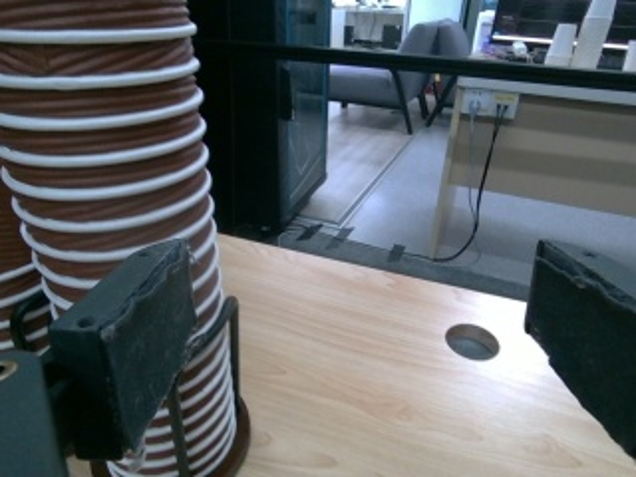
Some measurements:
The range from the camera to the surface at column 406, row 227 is 80 inches.
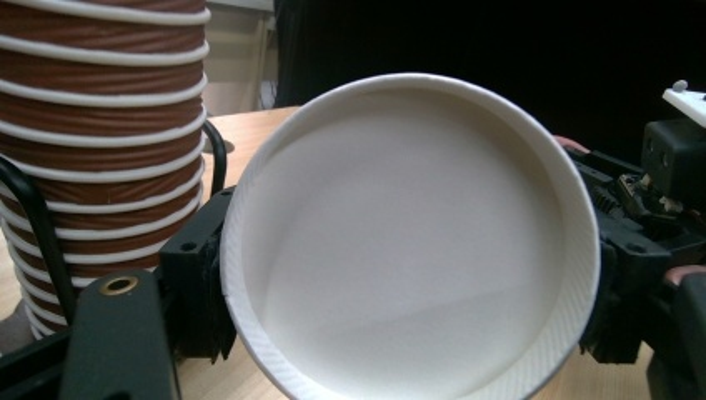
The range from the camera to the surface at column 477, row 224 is 3 inches.
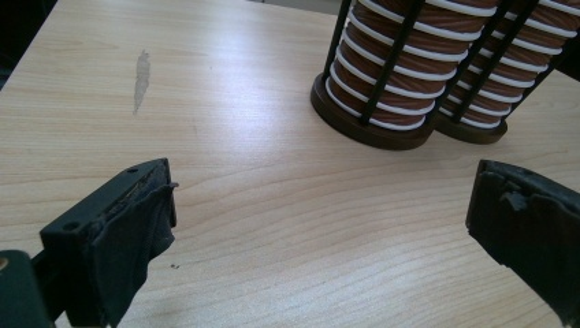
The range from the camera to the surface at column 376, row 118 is 9 inches.
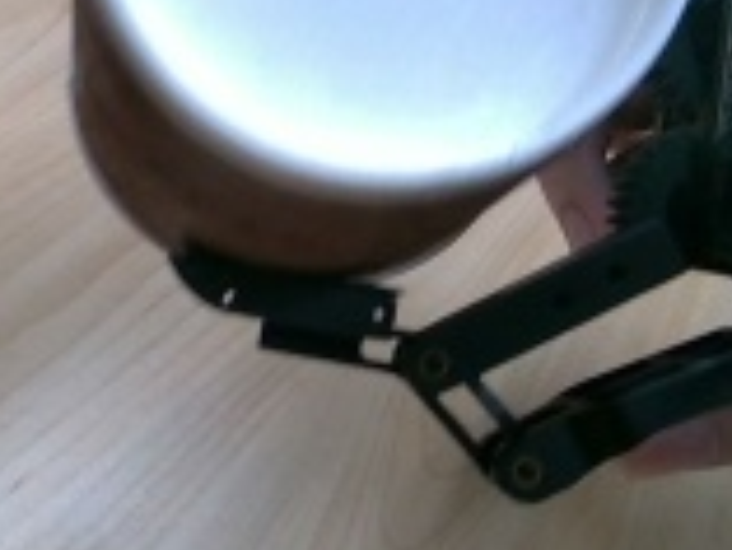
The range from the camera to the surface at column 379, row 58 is 5 inches.
